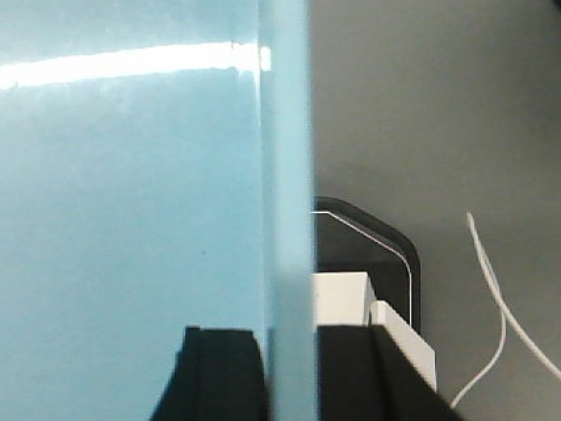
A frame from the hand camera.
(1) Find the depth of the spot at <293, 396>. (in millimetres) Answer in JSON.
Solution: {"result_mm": 93}
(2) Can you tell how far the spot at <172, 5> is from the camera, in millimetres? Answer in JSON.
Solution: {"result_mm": 197}
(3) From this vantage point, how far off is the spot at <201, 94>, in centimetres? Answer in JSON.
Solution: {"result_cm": 19.6}
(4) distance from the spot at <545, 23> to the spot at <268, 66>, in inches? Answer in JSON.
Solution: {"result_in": 38.0}
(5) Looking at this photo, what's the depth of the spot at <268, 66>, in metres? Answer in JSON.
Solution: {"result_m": 0.130}
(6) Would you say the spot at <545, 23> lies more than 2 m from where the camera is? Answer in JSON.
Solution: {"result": false}
